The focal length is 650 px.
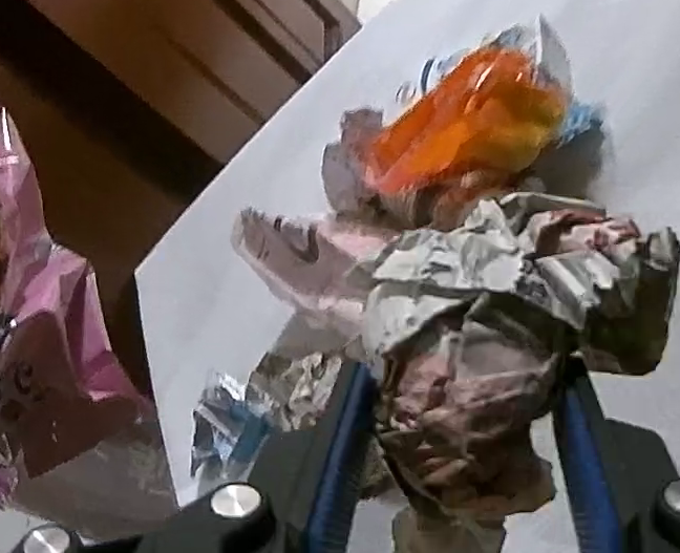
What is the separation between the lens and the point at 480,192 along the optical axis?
0.304 m

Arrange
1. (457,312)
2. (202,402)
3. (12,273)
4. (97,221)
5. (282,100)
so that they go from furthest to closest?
(282,100) > (97,221) > (202,402) > (12,273) > (457,312)

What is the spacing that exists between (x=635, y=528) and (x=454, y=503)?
3.8cm

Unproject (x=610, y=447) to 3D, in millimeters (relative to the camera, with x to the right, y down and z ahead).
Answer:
(38, 26, 86)

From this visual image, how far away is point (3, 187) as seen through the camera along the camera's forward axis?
0.191m

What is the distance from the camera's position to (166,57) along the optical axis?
30.09 inches

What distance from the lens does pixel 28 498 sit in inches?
17.69

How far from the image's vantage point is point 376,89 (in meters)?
0.510

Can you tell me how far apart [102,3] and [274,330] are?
0.504 m

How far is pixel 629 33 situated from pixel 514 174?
138 millimetres

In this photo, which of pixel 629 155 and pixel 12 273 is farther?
pixel 629 155

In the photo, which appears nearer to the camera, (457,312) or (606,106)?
(457,312)

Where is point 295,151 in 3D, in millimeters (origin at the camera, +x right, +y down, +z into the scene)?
(-40, -106, 546)

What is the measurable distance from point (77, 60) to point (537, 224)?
0.657 metres

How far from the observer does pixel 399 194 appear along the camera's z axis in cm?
33.5

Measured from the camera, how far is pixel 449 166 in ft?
0.982

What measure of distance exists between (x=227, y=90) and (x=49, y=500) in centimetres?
59.9

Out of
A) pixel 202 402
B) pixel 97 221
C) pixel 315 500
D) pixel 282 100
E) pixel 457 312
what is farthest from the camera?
pixel 282 100

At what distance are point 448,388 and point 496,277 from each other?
0.021 meters

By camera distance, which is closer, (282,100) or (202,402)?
(202,402)

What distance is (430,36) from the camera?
0.499 meters

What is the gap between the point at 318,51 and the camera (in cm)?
119.7

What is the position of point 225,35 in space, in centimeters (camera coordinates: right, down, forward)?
(-18.5, -36.0, 92.3)
